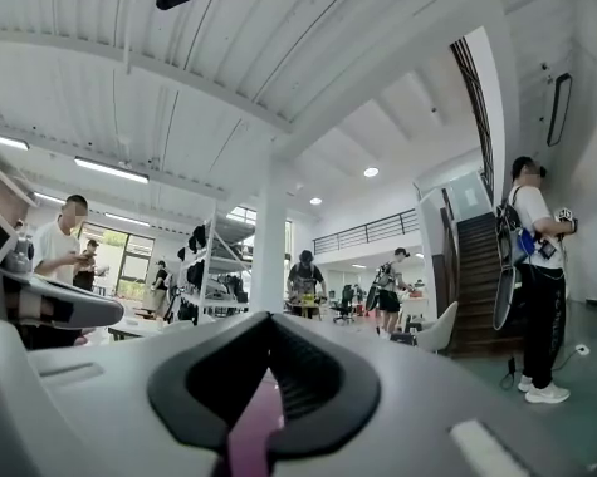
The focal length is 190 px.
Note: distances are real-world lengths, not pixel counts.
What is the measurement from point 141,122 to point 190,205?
2319mm

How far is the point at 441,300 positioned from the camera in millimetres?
2068

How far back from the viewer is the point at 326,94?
1403mm

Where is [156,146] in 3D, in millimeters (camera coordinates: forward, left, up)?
(1942, 1901, 1232)

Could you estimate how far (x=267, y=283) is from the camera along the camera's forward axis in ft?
5.37

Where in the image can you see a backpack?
(505, 296)

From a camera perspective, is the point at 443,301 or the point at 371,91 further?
the point at 443,301

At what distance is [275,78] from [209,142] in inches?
46.85

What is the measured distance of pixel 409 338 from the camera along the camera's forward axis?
0.94 metres

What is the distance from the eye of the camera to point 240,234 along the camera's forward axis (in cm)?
220.0

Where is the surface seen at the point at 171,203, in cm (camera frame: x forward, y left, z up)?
(359.8, 282.0, 73.9)

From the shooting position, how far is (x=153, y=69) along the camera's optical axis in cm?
91.0

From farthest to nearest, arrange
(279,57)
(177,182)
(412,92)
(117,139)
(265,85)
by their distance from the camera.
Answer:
1. (412,92)
2. (177,182)
3. (117,139)
4. (265,85)
5. (279,57)

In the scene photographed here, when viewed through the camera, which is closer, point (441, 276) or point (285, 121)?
point (285, 121)

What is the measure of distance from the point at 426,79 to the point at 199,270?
6.02 m

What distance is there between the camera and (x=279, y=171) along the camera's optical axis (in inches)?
79.22

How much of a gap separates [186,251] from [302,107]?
9.461 feet

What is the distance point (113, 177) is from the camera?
8.048ft
